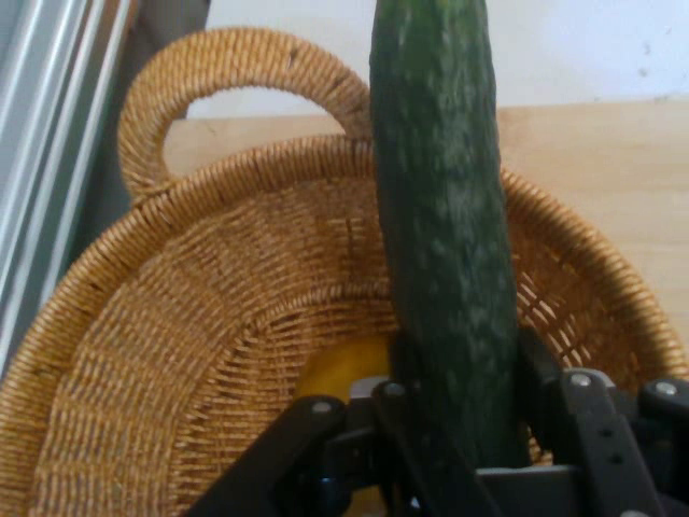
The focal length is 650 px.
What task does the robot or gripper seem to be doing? Moving produce with a basket
What distance is the basket seen at 184,357 from the camera at? No need to be exact. 302 millimetres
Camera distance of the cucumber seen at 441,215? No need to be exact. 156 millimetres
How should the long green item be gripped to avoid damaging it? Hold it firmly but gently around its sides, without squeezing hard enough to bruise it.
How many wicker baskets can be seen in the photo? There is one wicker basket.
Roughly how far is the basket seen at 184,357 from the cucumber seen at 441,215 in the actual scene? No need to be exact. 184 millimetres
